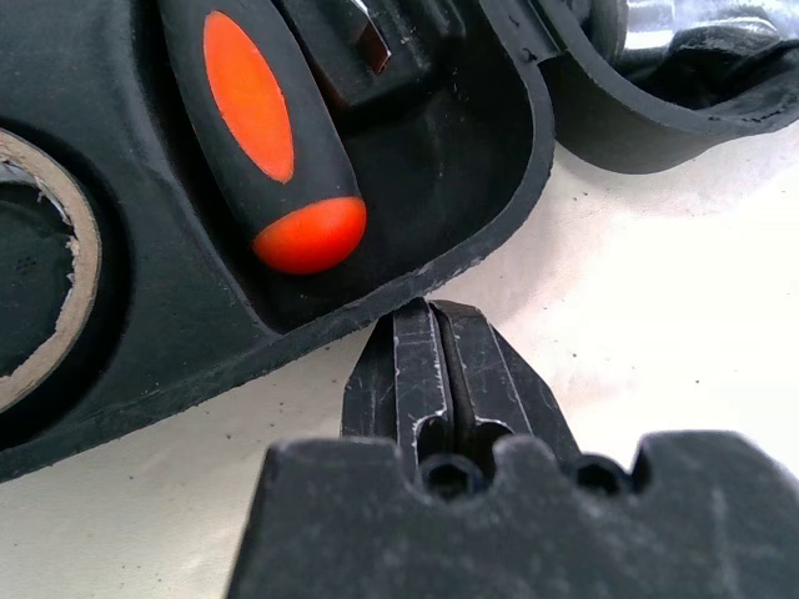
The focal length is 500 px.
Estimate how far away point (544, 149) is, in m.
0.096
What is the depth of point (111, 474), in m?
0.102
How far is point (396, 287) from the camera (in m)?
0.084
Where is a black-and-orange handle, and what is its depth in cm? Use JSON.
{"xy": [265, 130], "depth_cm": 9.4}
